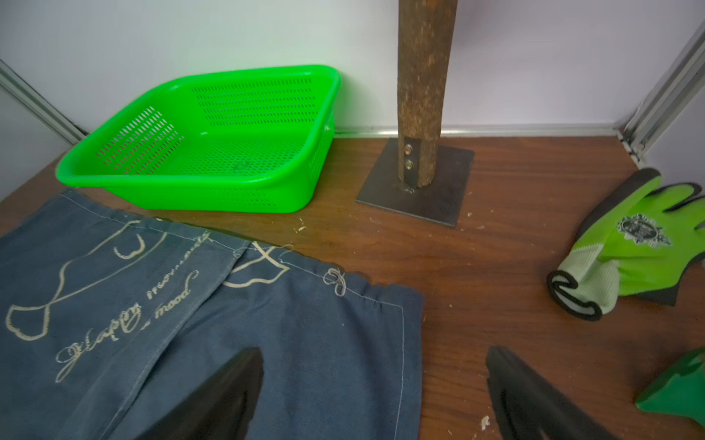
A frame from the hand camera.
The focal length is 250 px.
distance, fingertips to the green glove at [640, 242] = 0.33 metres
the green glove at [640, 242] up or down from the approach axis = down
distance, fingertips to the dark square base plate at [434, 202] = 0.28 metres
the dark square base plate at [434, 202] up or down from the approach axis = down
